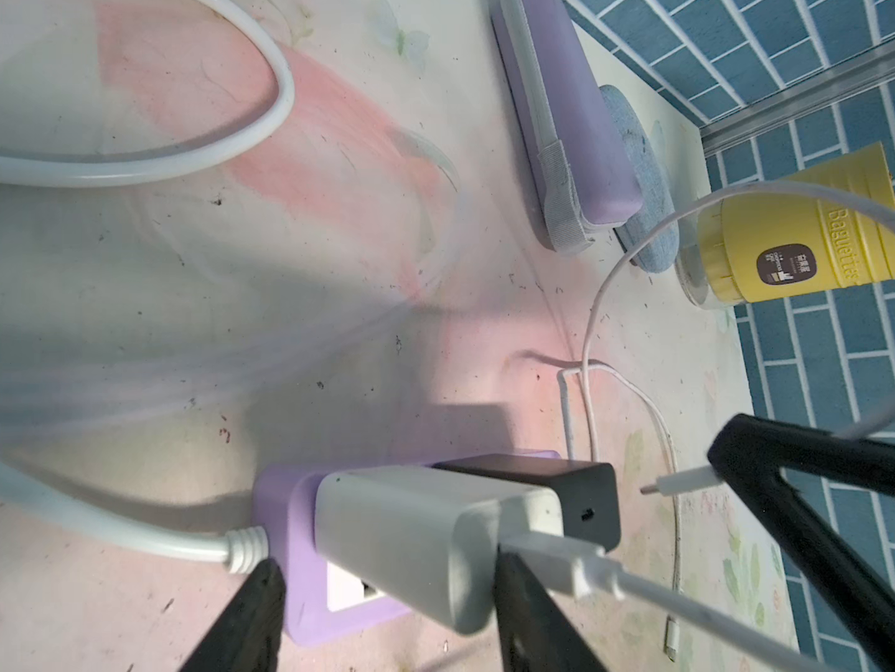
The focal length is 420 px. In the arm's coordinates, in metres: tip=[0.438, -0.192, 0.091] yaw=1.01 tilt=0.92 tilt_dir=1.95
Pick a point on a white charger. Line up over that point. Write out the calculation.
White charger: pixel (404, 532)
Going straight down, the gripper lands at: (297, 526)
Error right in the image ≈ 0.006 m
Error up in the image ≈ 0.005 m
Image right, in the arm's axes = (cos(yaw), sin(yaw)) = (cos(1.01), sin(1.01)) = (0.532, 0.847)
Image up, in the arm's axes = (-sin(yaw), cos(yaw)) = (-0.847, 0.532)
Move = error right × image right + error up × image up = 0.006 × (0.532, 0.847) + 0.005 × (-0.847, 0.532) = (-0.001, 0.008) m
Target = tip + move = (0.438, -0.192) + (-0.001, 0.008) = (0.437, -0.184) m
Length of the move = √((-0.001)² + 0.008²) = 0.008 m
Lined up before the move (within 0.02 m)? 0.008 < 0.02, so yes
